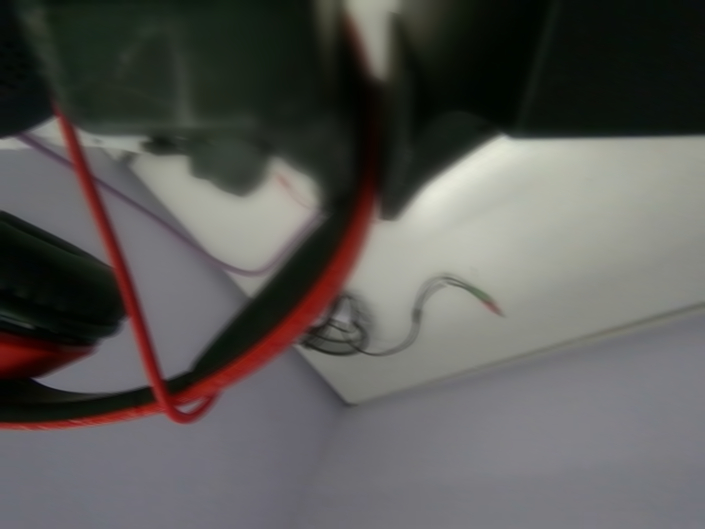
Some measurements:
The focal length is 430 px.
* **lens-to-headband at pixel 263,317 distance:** 0.114 m.
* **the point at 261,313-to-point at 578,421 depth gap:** 0.489 m.
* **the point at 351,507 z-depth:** 0.751 m.
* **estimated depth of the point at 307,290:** 0.114 m.
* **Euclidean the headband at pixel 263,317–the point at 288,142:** 0.051 m.
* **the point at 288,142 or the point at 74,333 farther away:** The point at 74,333.
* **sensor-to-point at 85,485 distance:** 0.600 m.
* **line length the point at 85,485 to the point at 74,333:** 0.629 m.
